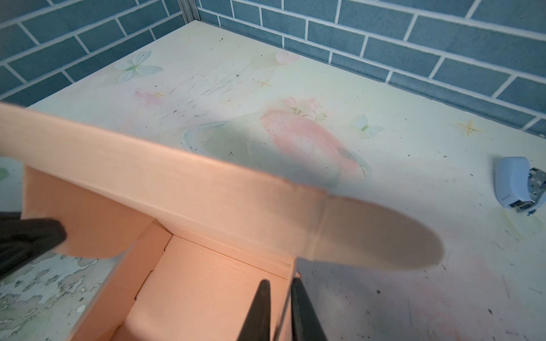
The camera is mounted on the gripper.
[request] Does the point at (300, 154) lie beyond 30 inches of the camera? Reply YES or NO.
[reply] NO.
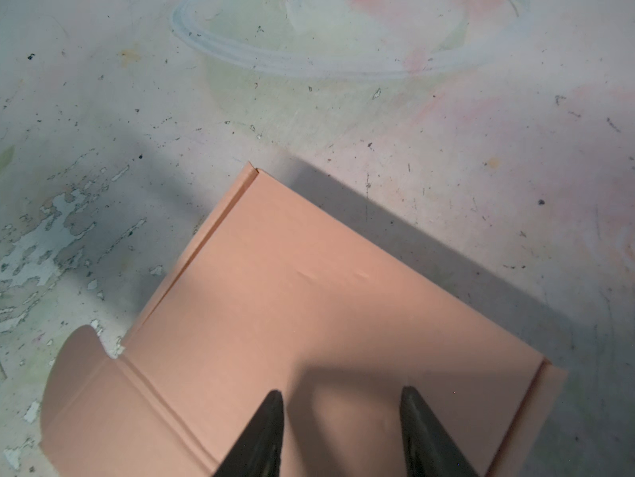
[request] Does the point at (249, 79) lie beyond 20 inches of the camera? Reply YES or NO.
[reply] NO.
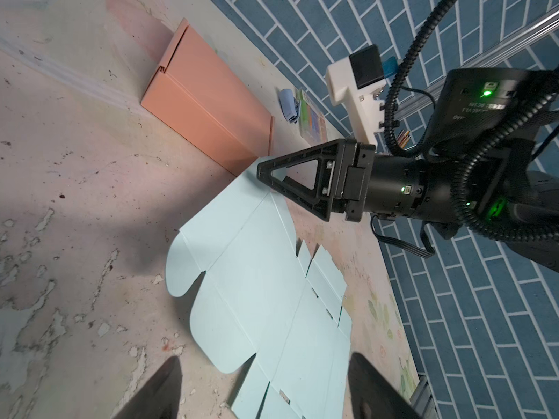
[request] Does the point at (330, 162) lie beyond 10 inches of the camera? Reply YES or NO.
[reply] NO.
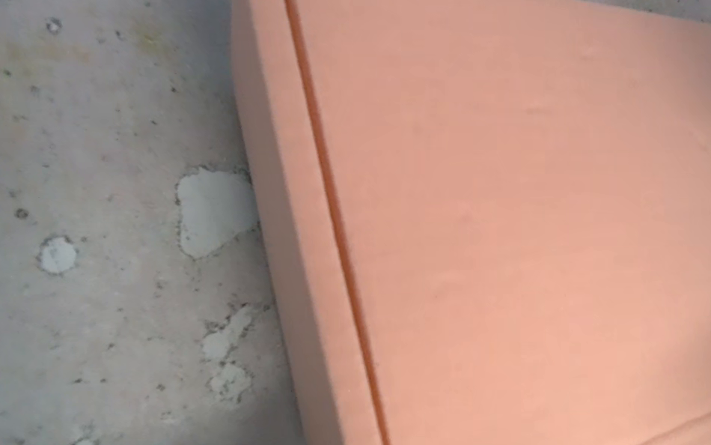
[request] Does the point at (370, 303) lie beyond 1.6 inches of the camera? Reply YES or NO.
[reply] YES.
